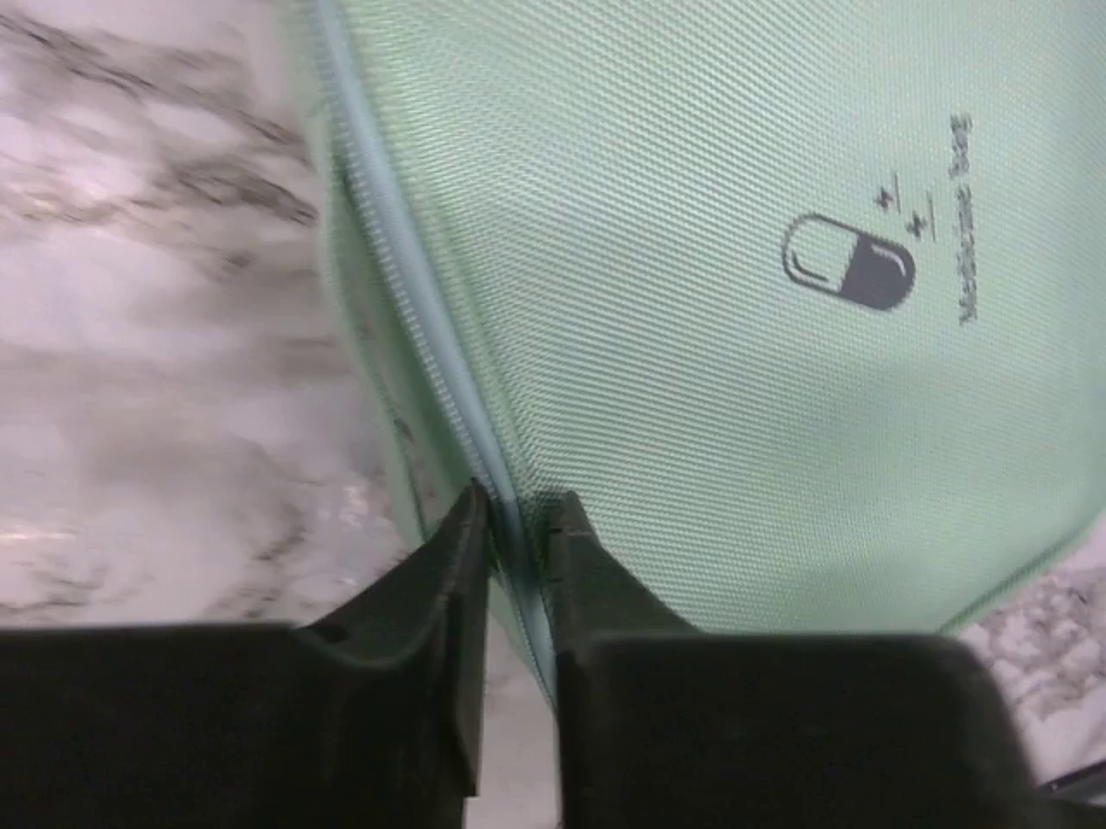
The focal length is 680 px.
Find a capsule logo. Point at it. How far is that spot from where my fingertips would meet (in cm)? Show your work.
Where the fingertips would meet: at (528, 508), depth ~ 14.9 cm
Capsule logo: at (832, 258), depth ~ 14.8 cm
Forward = object depth - fingertip depth = 14.8 - 14.9 = -0.1 cm
Right of the fingertips ~ 6.7 cm
Down from the fingertips ~ -5.5 cm
Distance = sqrt(forward**2 + right**2 + down**2) = sqrt((-0.1)**2 + 6.7**2 + (-5.5)**2) = 8.7 cm
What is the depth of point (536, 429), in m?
0.13
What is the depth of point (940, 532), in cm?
18.2
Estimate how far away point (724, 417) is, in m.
0.14
